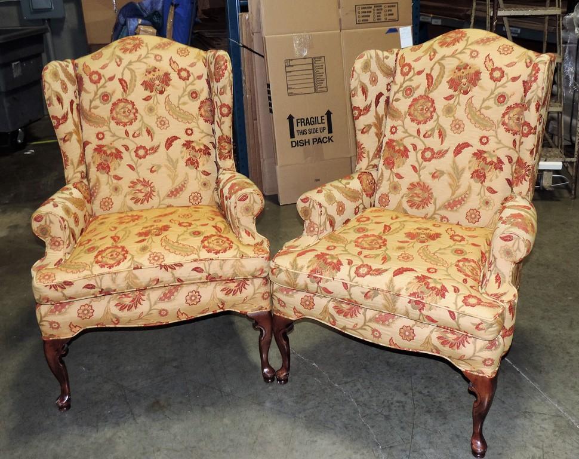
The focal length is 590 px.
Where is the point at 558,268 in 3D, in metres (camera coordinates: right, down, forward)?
(1.16, 0.17, 2.54)

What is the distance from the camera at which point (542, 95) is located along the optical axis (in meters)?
1.75

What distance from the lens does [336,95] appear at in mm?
3295

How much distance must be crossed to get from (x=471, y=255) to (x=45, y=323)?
50.1 inches

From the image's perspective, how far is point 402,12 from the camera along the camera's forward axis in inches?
130

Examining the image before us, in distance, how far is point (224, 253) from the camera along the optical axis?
1.79 meters

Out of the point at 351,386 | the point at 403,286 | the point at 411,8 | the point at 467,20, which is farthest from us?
the point at 467,20

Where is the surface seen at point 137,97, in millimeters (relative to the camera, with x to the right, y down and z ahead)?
(-544, -474, 2117)

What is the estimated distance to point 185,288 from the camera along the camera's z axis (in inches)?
71.5

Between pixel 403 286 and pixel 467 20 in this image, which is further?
pixel 467 20

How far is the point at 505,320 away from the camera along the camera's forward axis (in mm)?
1551

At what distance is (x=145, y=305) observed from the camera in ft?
5.92

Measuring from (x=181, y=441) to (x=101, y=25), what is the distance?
465 centimetres

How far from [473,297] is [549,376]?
60cm

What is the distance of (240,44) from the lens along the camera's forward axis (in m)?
3.27

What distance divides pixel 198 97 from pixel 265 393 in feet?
3.49

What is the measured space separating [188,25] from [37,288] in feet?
7.63

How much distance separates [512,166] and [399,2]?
178cm

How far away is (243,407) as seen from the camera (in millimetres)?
1826

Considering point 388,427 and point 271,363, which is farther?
point 271,363

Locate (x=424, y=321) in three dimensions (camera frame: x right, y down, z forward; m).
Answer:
(0.36, 0.25, 1.58)

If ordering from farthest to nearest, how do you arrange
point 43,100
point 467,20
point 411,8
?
1. point 43,100
2. point 467,20
3. point 411,8
